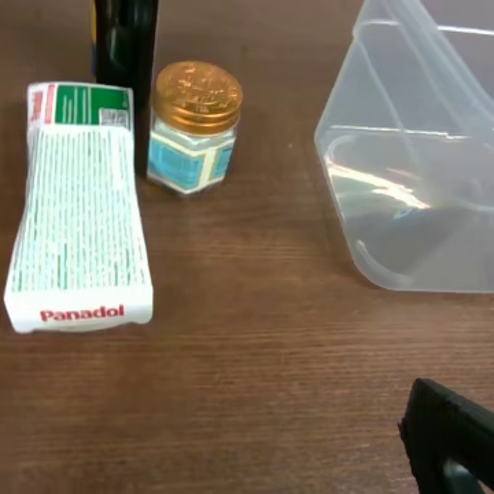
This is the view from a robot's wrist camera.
**Question:** Check whether the dark bottle seen at (124, 40) sits less than 4.5 in away from the jaw tips. (Y/N)
**Answer:** N

**Question:** Check whether the small gold-lidded jar seen at (192, 126) sits less than 2.4 in away from the jaw tips. (Y/N)
**Answer:** N

